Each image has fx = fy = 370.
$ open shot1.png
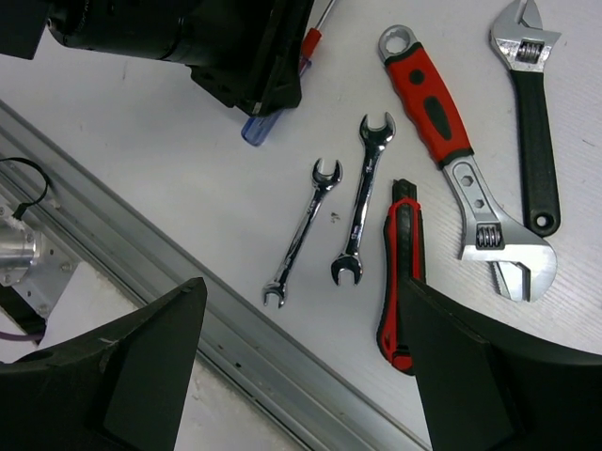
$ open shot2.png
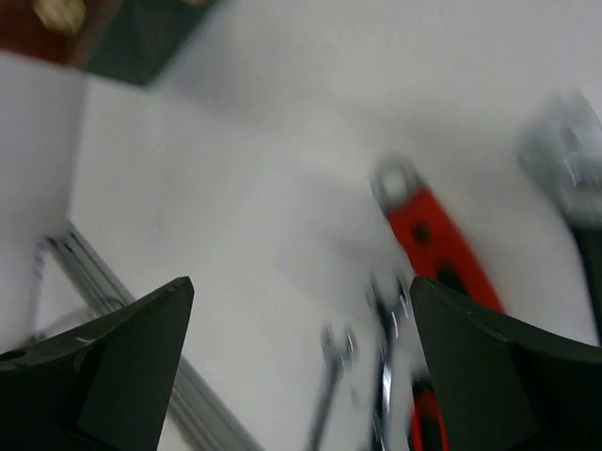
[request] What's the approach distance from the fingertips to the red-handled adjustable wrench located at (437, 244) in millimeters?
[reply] 55 mm
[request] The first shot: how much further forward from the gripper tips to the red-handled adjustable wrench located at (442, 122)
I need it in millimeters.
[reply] 181 mm
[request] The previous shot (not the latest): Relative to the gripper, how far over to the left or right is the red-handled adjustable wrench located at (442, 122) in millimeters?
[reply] right: 115 mm
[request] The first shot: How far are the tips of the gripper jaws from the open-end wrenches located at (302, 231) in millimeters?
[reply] 197 mm
